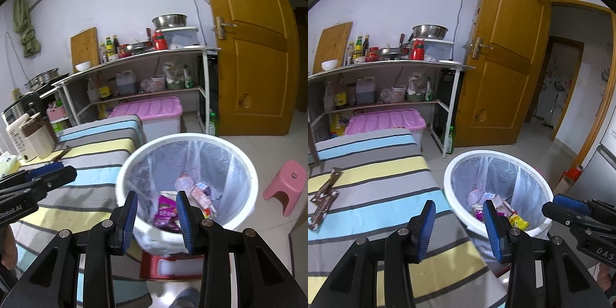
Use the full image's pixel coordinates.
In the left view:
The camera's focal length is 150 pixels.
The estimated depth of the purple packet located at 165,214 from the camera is 24 cm.
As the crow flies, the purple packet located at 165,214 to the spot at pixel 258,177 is 85 cm.
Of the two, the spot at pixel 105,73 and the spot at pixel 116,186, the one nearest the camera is the spot at pixel 116,186.
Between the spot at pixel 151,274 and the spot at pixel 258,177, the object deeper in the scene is the spot at pixel 258,177.
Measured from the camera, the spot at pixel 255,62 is 71 cm away.
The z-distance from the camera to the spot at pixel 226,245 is 5 cm.
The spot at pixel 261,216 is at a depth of 57 cm.
